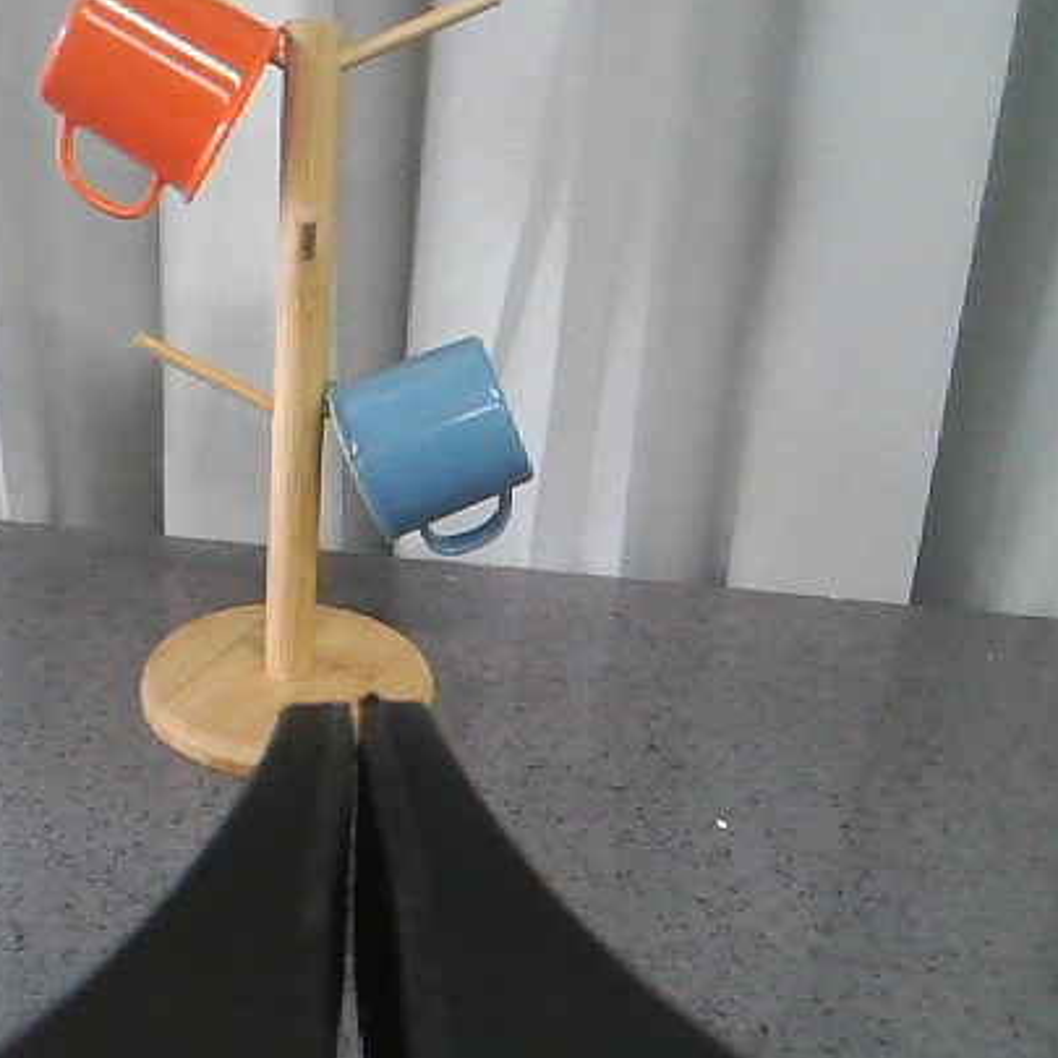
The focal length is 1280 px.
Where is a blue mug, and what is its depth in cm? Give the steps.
Location: (424, 429)
Edges: (356, 485), (512, 424)
Size in the image = √((512 − 356)² + (485 − 424)²) = 168 px
Physical size ≈ 6.7 cm
Distance from the camera = focal length × physical size ÷ size in the image = 1280 × 6.7 ÷ 168 = 51.0 cm
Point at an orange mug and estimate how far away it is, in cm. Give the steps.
Location: (158, 64)
Edges: (55, 44), (222, 137)
Size in the image = √((222 − 55)² + (137 − 44)²) = 191 px
Physical size ≈ 6.8 cm
Distance from the camera = focal length × physical size ÷ size in the image = 1280 × 6.8 ÷ 191 = 45.6 cm
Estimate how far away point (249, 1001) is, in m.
0.068
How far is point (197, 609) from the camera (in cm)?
64.6
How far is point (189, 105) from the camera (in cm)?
45.6
